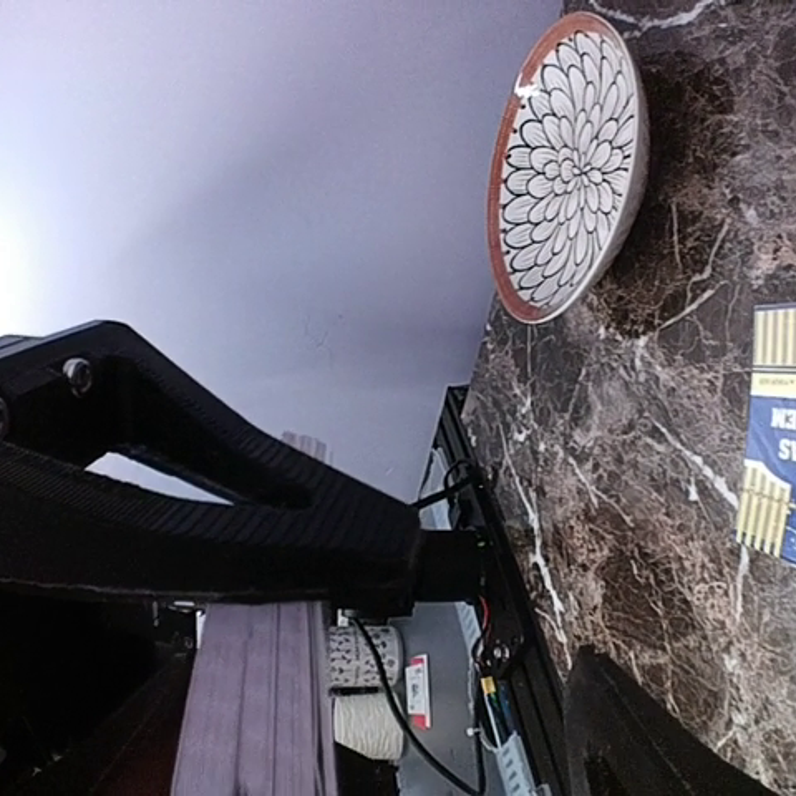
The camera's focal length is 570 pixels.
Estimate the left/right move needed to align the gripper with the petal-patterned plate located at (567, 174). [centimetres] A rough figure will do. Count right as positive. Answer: 12
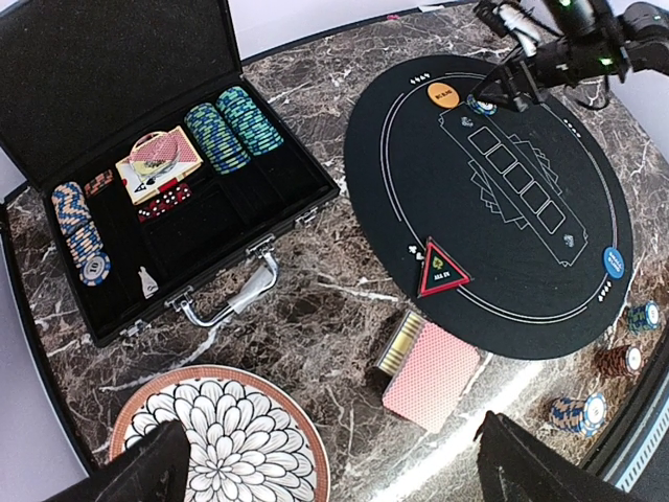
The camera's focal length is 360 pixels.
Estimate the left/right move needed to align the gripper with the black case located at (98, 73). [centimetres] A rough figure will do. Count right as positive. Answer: -25
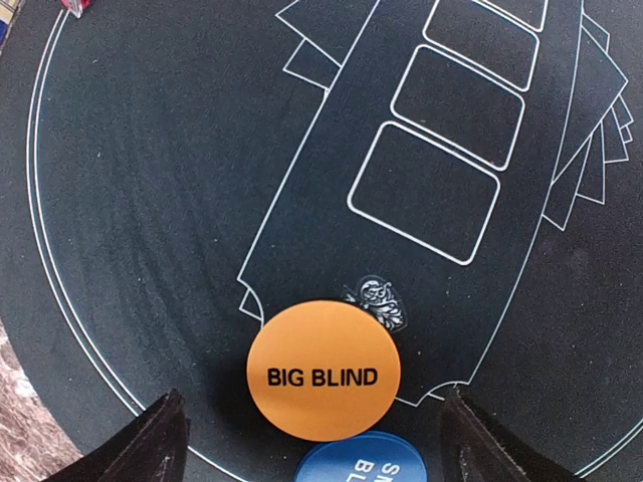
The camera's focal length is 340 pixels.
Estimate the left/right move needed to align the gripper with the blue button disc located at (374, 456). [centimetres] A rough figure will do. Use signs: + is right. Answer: 2
